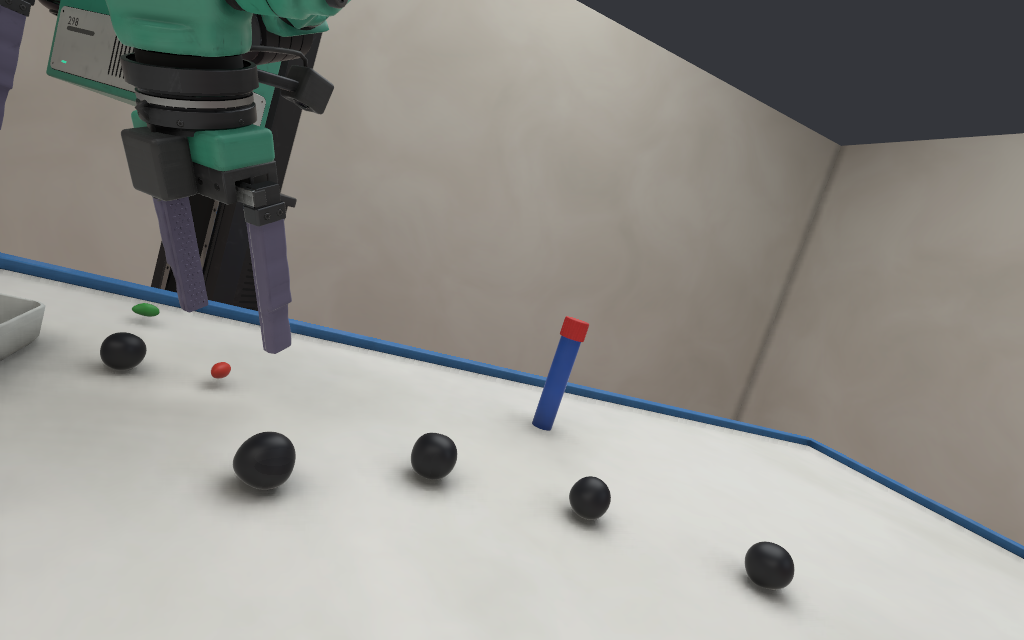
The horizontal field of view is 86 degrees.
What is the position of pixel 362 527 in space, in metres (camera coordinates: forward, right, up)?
(0.301, -0.082, -0.113)

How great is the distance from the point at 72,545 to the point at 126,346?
0.656ft

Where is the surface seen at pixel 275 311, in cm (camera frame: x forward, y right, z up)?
(37.4, -16.0, 0.6)

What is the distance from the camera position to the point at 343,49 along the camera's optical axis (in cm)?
181.7

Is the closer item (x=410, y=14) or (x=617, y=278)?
(x=410, y=14)

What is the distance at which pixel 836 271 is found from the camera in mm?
2482

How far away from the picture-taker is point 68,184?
1652mm

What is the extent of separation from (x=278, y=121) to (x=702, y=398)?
233.2 cm

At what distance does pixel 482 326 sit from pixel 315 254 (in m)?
0.683

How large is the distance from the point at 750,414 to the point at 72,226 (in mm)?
2820

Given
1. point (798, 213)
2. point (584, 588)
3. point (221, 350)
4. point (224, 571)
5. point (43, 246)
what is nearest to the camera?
point (224, 571)

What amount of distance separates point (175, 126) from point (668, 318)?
7.800 ft

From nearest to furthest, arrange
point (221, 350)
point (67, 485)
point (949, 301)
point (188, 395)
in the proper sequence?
point (67, 485), point (188, 395), point (221, 350), point (949, 301)

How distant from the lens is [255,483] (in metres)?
0.295

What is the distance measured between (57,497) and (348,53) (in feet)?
6.158

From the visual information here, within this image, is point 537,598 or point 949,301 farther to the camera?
point 949,301

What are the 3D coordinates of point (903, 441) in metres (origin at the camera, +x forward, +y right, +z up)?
(2.062, 1.464, -0.454)

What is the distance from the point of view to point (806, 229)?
8.742ft

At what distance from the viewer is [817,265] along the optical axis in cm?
257.8

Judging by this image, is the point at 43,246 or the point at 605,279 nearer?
the point at 43,246

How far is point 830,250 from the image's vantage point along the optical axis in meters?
2.535

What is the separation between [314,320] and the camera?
198.3 centimetres

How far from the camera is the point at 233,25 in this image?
0.306 m
